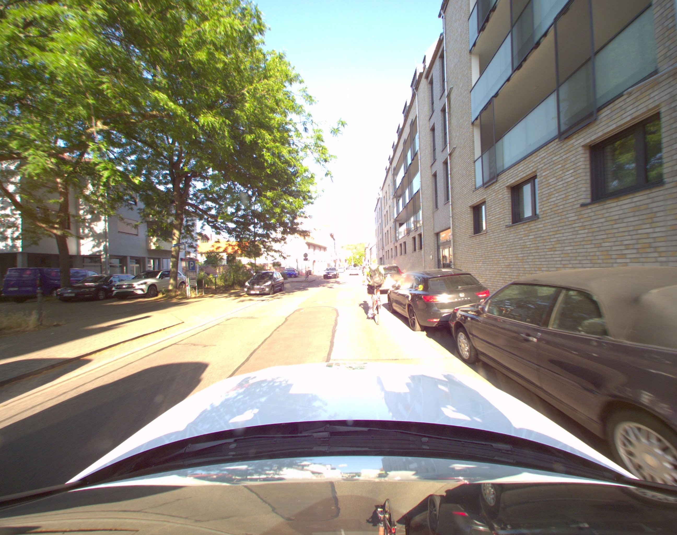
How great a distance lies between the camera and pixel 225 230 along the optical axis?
2038 cm

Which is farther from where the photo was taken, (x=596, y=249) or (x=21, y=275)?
(x=21, y=275)

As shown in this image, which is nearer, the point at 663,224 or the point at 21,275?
the point at 663,224

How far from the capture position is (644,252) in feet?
13.9

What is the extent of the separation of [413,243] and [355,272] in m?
24.8

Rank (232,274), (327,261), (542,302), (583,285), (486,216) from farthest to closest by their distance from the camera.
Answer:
(327,261)
(232,274)
(486,216)
(542,302)
(583,285)

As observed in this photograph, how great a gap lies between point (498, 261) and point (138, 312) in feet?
43.0

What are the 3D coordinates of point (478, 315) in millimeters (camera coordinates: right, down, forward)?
(1938, 698, 3634)

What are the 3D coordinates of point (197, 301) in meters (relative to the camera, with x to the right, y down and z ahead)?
(-7.10, 1.72, 12.31)

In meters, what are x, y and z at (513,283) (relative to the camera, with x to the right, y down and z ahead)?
(2.07, 0.21, 3.08)

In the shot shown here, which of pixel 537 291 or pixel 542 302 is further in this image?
pixel 537 291

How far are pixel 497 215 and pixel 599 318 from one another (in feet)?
25.2

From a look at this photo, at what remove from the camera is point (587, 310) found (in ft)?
7.02

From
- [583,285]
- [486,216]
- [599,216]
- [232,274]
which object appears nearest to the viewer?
[583,285]

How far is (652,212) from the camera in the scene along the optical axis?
413 centimetres

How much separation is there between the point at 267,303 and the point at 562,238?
35.0 feet

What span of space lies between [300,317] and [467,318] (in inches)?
210

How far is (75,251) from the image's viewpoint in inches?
772

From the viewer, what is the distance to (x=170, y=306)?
11.2m

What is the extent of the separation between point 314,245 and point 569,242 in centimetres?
5231

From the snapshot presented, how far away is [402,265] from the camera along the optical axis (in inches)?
1041

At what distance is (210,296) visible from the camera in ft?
47.8

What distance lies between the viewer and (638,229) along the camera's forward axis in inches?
172
